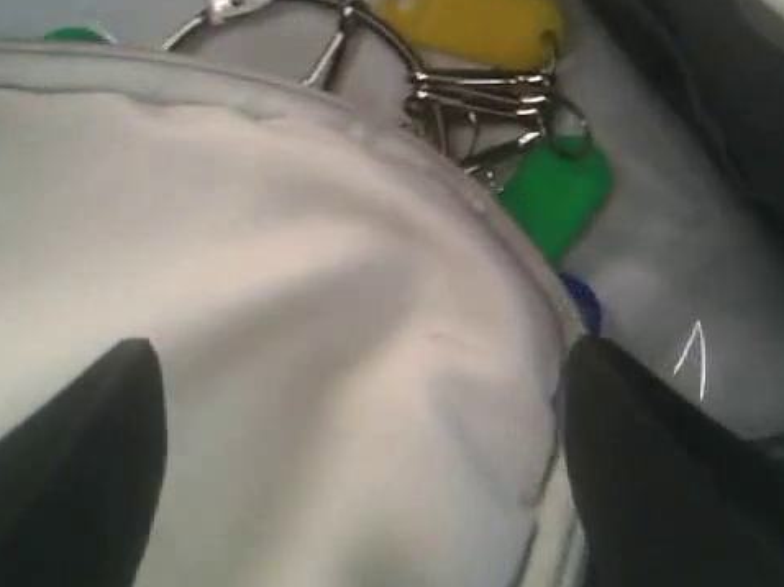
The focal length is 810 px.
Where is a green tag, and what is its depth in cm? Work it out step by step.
Location: (556, 195)
Edges: (520, 157), (594, 217)
Size in the image = sqrt((594 - 520)^2 + (217 - 157)^2) = 95 px
Actual size ≈ 2.4 cm
Distance from the camera = focal length * actual size / size in the image = 810 * 2.4 / 95 = 20.5 cm
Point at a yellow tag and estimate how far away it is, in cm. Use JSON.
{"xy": [473, 10], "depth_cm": 20.2}
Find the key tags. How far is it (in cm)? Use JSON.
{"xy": [491, 107], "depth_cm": 20.3}
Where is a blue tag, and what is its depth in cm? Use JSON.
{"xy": [579, 302], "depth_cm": 19.9}
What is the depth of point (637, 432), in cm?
9.2
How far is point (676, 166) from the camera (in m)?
0.21
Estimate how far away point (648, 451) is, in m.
0.09
